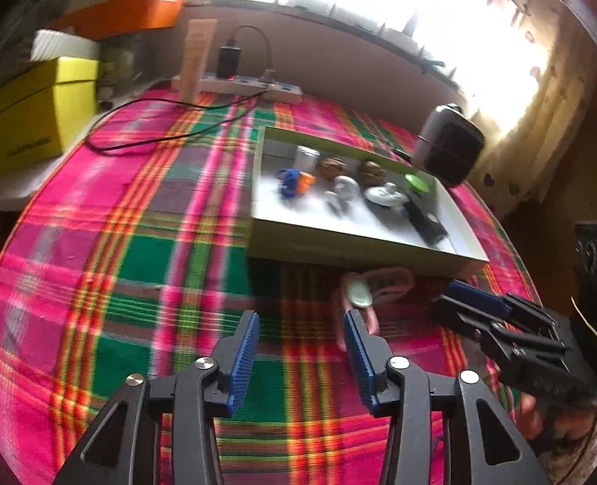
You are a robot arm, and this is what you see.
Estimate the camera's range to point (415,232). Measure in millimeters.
243 mm from the camera.
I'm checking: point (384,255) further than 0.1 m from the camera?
yep
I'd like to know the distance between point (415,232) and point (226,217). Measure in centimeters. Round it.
The distance is about 19 cm.
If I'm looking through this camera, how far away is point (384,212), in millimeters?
Estimated at 247 mm.
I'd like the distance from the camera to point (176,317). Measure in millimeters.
Depth: 123 mm.
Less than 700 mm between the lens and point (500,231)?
yep
